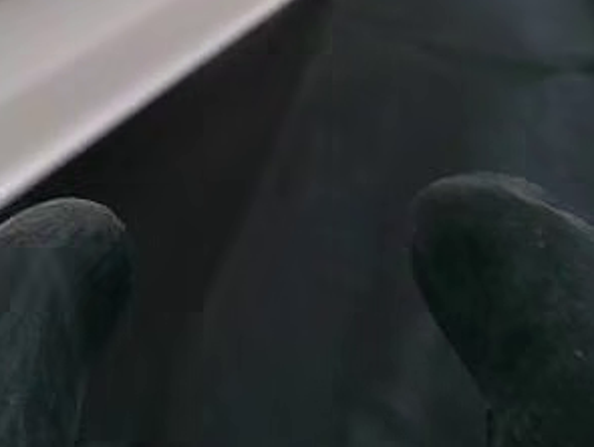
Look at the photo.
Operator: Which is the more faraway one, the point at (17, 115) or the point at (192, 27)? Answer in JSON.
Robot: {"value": "point at (192, 27)"}
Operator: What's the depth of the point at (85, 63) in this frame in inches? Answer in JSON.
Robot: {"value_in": 8.5}
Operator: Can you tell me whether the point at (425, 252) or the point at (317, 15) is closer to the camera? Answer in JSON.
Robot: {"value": "point at (425, 252)"}
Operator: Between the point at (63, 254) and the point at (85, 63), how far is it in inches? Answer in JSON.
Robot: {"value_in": 5.8}
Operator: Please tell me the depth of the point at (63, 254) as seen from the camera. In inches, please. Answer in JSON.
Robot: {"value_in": 3.2}
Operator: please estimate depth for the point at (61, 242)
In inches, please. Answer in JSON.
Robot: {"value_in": 3.3}
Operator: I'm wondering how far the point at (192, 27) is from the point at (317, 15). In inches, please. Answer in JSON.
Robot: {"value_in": 2.0}
